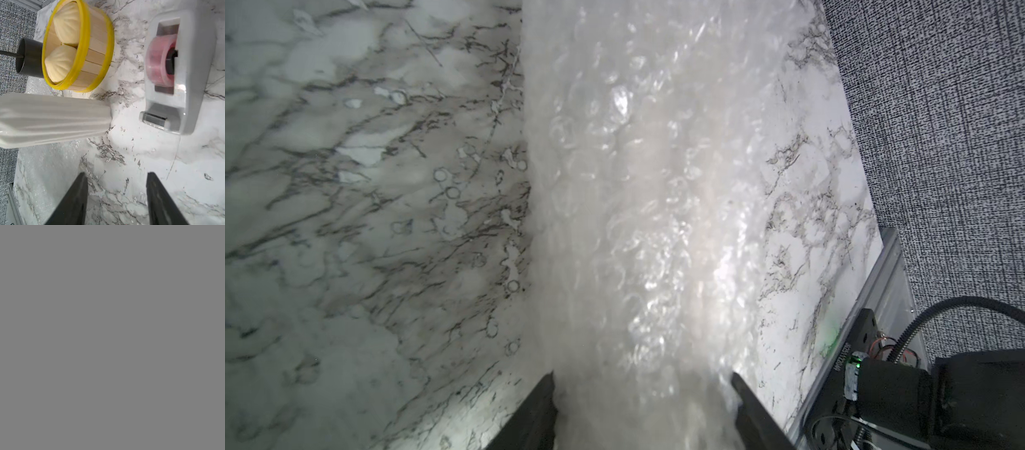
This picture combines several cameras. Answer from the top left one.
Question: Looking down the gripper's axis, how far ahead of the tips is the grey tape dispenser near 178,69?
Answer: 7.6 cm

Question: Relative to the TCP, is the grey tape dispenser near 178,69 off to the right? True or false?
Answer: True

